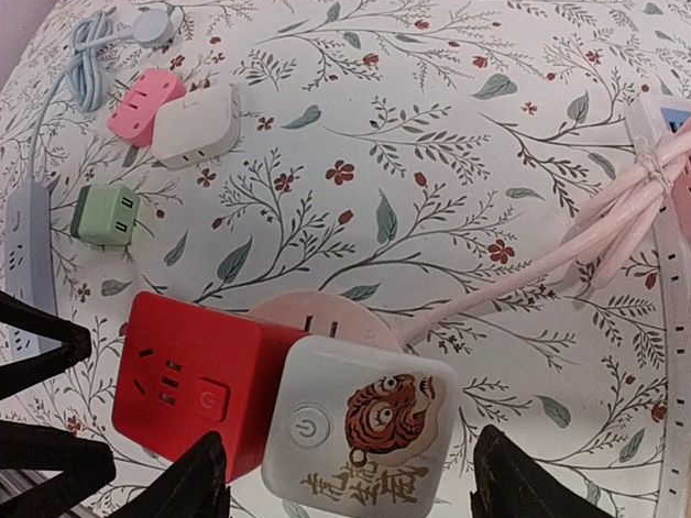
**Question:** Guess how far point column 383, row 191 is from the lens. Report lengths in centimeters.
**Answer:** About 21.6 cm.

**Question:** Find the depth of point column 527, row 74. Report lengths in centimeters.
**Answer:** About 21.9 cm.

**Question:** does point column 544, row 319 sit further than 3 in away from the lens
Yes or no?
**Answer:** Yes.

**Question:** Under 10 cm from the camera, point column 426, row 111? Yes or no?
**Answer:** No.

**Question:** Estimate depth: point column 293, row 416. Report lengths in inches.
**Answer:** About 4.3 in.

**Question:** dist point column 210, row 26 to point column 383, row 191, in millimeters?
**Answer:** About 235 mm.

